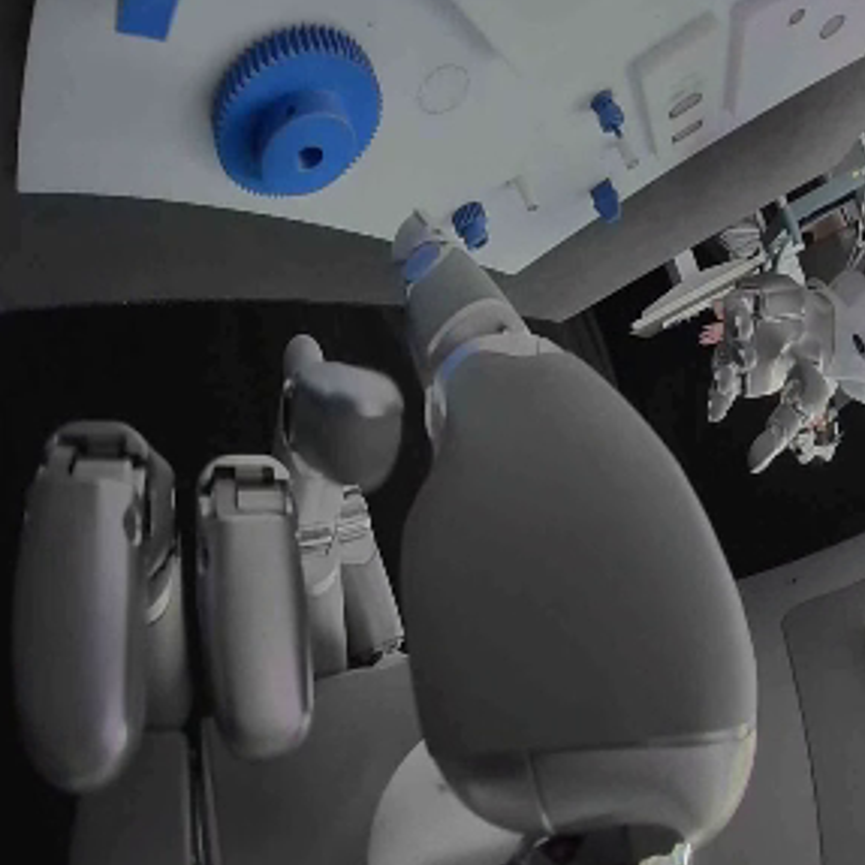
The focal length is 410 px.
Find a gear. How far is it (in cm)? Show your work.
Position in the image: (296, 113)
Opposite edges: (296, 28), (296, 194)
Span in pixels = 194 − 28 = 166 px
True span ≈ 4.6 cm
Distance from the camera = focal length × true span ÷ span in pixels = 410 × 4.6 ÷ 166 = 11.4 cm
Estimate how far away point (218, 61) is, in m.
0.097
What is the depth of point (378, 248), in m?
0.256
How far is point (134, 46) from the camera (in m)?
0.078
